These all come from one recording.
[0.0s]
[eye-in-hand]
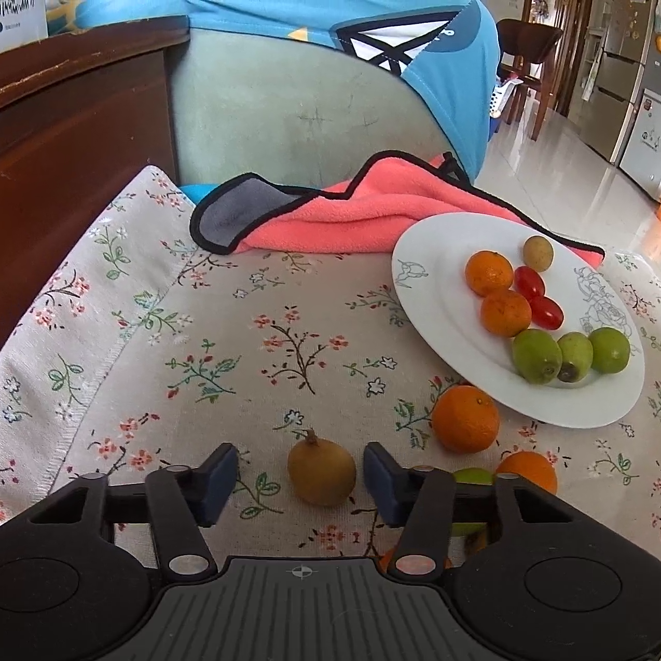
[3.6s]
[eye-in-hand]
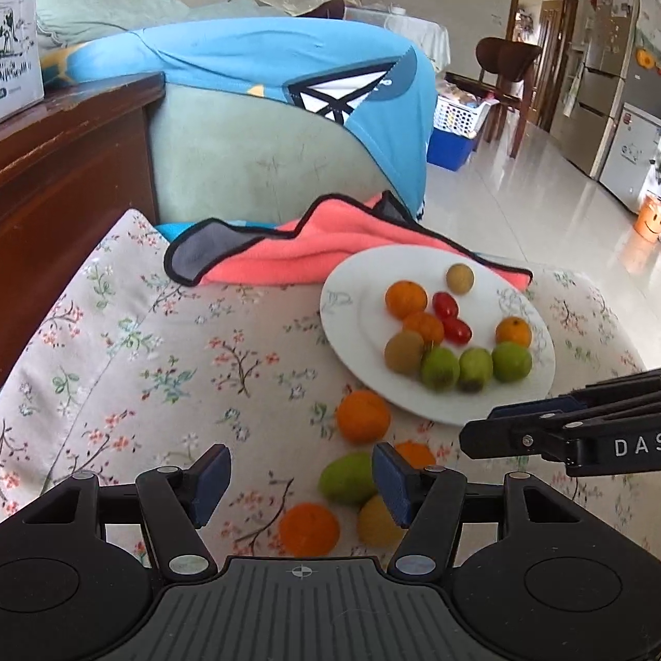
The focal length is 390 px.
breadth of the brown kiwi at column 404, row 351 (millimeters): 26
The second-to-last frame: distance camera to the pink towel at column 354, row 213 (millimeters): 263
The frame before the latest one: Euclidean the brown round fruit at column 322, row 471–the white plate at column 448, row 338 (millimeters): 110
